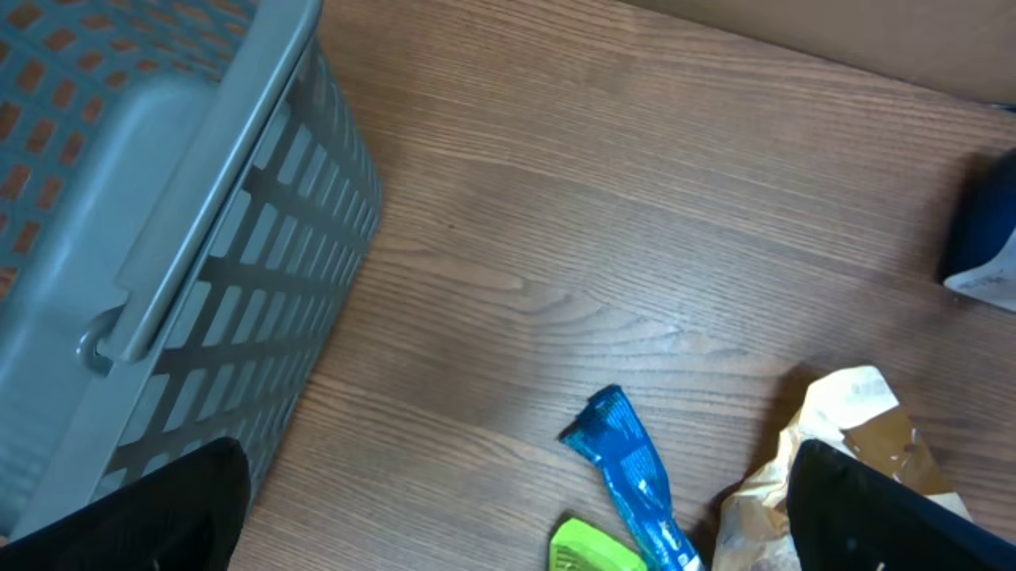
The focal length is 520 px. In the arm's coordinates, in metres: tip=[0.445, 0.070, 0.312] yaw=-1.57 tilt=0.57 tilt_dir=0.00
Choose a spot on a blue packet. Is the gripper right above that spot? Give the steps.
Blue packet: pixel (605, 435)
Spot straight below the gripper: (506, 377)
Offset right in the image ≈ 0.073 m
Offset up in the image ≈ -0.040 m
Image right, in the arm's axes = (cos(yaw), sin(yaw)) = (cos(-1.57), sin(-1.57)) = (0.001, -1.000)
Image up, in the arm's axes = (-sin(yaw), cos(yaw)) = (1.000, 0.001)
Move = offset right · image right + offset up · image up = 0.073 · (0.001, -1.000) + (-0.040) · (1.000, 0.001) = (-0.040, -0.073) m
New position = tip + move = (0.445, 0.070) + (-0.040, -0.073) = (0.405, -0.003) m
Distance to move = √((-0.040)² + (-0.073)²) = 0.083 m
Lined up (within 0.02 m)? 0.083 ≥ 0.02, so no
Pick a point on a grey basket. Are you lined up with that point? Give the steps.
Grey basket: pixel (192, 189)
Spot straight below the gripper: (506, 377)
Offset right in the image ≈ -0.089 m
Offset up in the image ≈ 0.066 m
Image right, in the arm's axes = (cos(yaw), sin(yaw)) = (cos(-1.57), sin(-1.57)) = (0.001, -1.000)
Image up, in the arm's axes = (-sin(yaw), cos(yaw)) = (1.000, 0.001)
Move = offset right · image right + offset up · image up = -0.089 · (0.001, -1.000) + 0.066 · (1.000, 0.001) = (0.066, 0.089) m
New position = tip + move = (0.445, 0.070) + (0.066, 0.089) = (0.511, 0.159) m
Distance to move = √(0.066² + 0.089²) = 0.111 m
Lined up (within 0.02 m)? 0.111 ≥ 0.02, so no
